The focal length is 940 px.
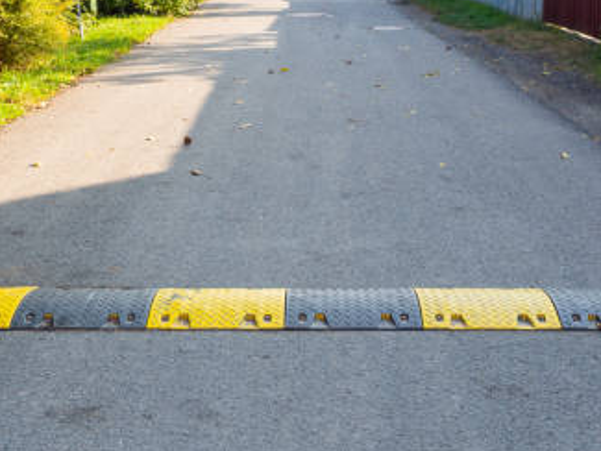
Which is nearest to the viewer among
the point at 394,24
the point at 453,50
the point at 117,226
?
the point at 117,226

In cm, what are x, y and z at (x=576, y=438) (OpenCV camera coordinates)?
(100, 78, 339)

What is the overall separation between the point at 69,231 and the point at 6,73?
6887mm

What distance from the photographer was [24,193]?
22.2 feet

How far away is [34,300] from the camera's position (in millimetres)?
4572

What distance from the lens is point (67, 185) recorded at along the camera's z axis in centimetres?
699

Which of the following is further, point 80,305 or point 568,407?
point 80,305

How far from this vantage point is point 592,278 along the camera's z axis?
5.03 m

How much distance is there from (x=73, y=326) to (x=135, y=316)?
0.96ft

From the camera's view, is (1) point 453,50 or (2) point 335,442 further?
(1) point 453,50

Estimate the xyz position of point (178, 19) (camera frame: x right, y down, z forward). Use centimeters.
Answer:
(-268, -452, 2067)

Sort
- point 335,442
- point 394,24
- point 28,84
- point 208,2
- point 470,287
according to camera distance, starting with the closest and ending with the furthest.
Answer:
point 335,442 < point 470,287 < point 28,84 < point 394,24 < point 208,2

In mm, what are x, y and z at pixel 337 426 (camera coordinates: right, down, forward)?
(138, 752, 3496)

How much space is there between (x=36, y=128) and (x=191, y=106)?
1.83 meters

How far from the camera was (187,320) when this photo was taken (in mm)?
4386

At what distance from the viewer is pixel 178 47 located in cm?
1570

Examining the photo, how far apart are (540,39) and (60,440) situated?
13313mm

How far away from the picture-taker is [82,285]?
4921mm

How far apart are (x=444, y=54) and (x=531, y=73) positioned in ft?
7.81

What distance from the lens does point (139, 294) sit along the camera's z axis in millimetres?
4676

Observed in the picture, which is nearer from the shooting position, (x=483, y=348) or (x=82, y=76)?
(x=483, y=348)

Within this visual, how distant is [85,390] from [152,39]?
44.9 ft

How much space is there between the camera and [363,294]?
4.69 meters
